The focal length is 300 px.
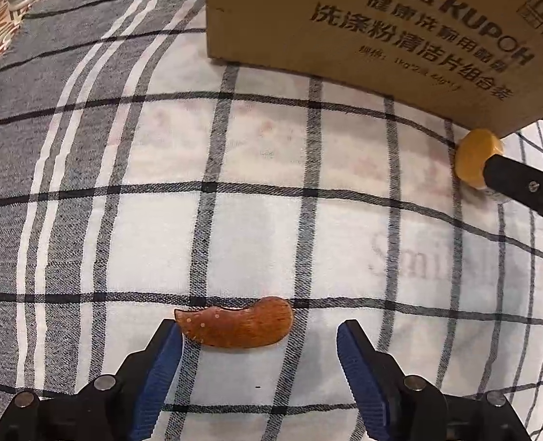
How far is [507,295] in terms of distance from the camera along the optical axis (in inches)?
6.61

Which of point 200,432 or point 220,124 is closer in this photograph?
point 200,432

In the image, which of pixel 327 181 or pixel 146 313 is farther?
pixel 327 181

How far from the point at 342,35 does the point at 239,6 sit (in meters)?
0.054

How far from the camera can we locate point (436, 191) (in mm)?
172

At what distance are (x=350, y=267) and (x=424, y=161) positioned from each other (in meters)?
0.090

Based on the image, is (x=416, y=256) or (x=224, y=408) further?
(x=416, y=256)

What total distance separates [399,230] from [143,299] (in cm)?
14.4

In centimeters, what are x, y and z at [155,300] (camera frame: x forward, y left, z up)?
(13.4, 5.7, -3.8)

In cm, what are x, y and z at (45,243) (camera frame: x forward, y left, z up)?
(13.0, 12.4, -0.9)

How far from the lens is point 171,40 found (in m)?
0.166

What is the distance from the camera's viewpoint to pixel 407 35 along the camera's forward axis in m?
0.120

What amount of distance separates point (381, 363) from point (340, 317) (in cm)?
7.0

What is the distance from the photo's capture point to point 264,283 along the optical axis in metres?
0.144

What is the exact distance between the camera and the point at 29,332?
117mm

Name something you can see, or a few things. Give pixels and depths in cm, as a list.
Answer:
- checked cloth (263, 220): 15.0 cm
- small brown wooden comb (236, 323): 12.8 cm
- box (384, 8): 10.7 cm

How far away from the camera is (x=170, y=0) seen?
17.5 centimetres

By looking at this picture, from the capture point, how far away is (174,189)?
0.147 m
